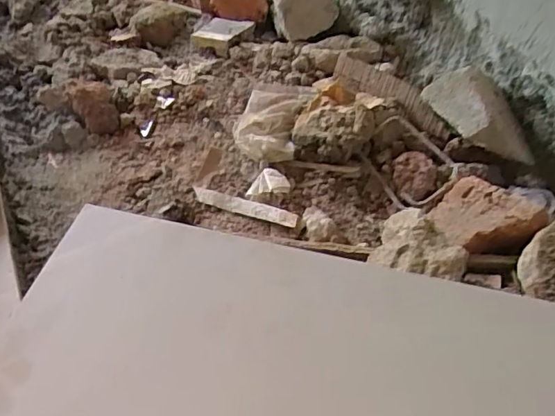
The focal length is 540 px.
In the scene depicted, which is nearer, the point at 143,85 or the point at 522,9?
the point at 522,9

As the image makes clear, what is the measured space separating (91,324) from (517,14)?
47.0 centimetres

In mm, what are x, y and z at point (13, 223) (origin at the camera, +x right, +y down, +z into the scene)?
(-267, 16, 530)

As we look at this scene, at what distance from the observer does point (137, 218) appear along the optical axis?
0.48 m

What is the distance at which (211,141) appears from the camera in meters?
0.62

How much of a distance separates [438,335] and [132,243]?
0.848 feet

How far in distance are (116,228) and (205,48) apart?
1.127 feet

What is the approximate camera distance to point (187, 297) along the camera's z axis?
426mm

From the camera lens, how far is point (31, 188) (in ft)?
1.88

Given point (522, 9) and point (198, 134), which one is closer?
point (522, 9)

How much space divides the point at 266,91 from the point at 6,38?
15.86 inches

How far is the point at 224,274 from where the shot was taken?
1.420ft

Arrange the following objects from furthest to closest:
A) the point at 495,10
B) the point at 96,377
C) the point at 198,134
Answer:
the point at 198,134 → the point at 495,10 → the point at 96,377

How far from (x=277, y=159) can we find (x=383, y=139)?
11.9 centimetres

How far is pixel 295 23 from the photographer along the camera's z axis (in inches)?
28.60

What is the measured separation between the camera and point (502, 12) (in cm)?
54.4

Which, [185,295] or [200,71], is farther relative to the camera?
[200,71]

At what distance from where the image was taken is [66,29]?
2.577 ft

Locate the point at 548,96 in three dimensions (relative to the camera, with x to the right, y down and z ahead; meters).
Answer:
(0.253, -0.105, 0.523)

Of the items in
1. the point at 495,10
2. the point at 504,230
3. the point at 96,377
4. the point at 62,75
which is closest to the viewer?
the point at 96,377

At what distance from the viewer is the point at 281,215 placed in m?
0.52

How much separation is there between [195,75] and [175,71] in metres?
0.04

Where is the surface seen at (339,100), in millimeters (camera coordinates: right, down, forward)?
(69, -120, 608)
